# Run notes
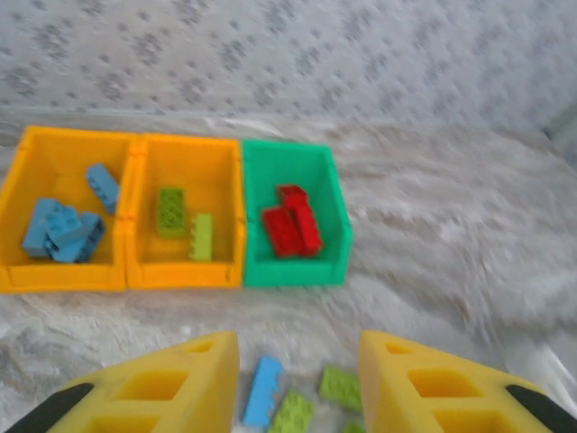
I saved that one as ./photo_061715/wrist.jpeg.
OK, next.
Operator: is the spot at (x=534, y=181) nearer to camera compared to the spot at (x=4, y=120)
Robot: no
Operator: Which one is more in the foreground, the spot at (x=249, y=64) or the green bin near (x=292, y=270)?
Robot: the green bin near (x=292, y=270)
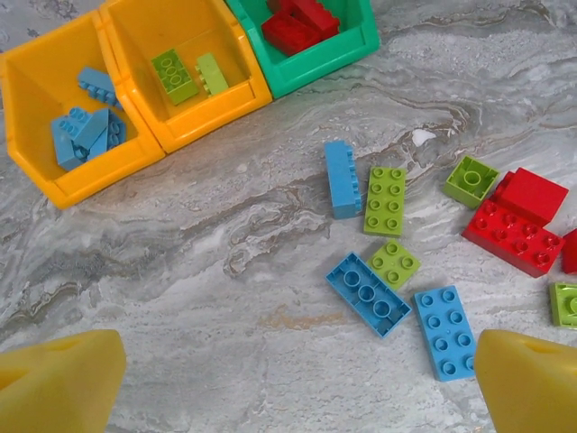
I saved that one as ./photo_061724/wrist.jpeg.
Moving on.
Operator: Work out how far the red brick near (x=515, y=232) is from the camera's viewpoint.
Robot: 274mm
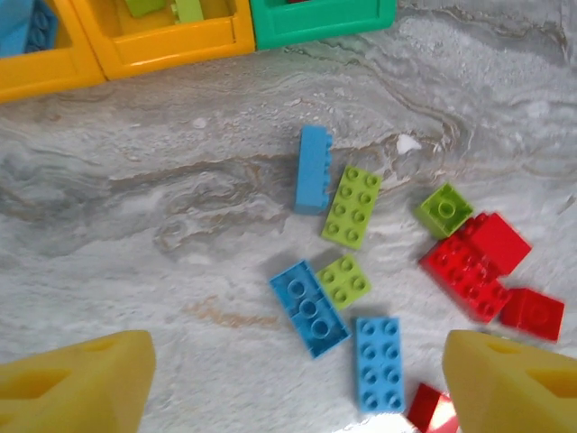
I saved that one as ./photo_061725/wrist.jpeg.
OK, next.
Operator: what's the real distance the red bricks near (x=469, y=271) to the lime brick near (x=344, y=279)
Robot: 96mm
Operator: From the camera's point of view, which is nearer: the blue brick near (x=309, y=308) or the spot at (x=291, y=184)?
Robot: the blue brick near (x=309, y=308)
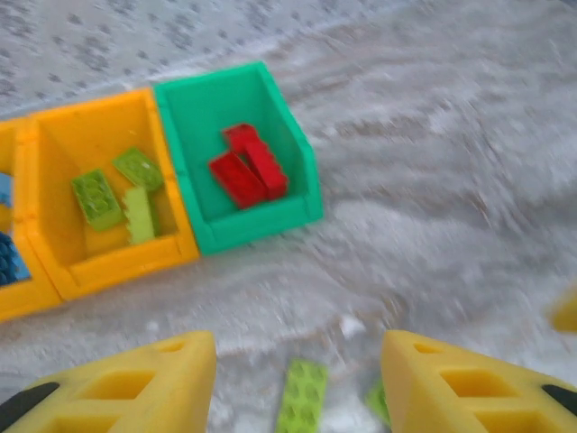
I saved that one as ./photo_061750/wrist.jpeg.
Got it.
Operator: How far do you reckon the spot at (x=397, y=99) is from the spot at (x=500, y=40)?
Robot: 222mm
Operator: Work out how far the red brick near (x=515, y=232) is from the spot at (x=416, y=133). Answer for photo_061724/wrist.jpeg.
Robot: 128mm
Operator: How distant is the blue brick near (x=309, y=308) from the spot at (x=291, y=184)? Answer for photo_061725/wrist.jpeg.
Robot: 101mm
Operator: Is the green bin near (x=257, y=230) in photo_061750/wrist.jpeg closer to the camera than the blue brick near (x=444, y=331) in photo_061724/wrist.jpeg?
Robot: no
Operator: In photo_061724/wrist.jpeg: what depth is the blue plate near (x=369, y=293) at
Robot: 278mm
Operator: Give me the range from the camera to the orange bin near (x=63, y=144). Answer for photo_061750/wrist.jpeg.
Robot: 367mm
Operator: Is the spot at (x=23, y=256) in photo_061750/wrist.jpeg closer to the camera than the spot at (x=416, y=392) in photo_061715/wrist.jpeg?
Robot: no
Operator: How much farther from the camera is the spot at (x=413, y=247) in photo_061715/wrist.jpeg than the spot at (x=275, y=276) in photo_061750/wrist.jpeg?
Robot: 171mm
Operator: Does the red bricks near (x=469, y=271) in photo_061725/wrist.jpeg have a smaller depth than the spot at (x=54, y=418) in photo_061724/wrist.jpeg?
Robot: no
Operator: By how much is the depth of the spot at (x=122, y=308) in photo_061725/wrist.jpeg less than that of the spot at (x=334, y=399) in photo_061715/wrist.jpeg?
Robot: 112mm
